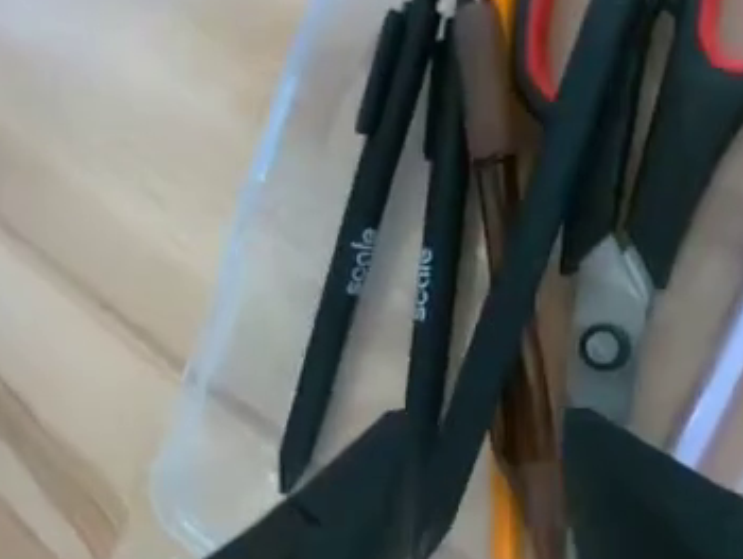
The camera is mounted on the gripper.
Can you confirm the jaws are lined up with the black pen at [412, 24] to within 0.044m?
no
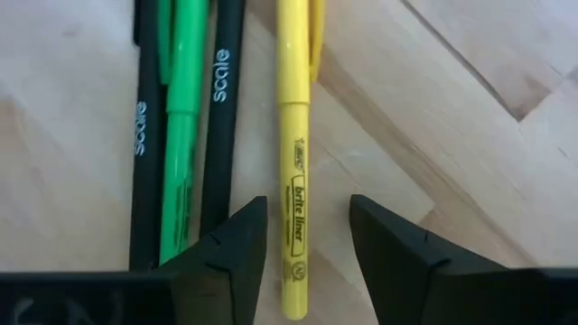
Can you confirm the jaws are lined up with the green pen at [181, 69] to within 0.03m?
no
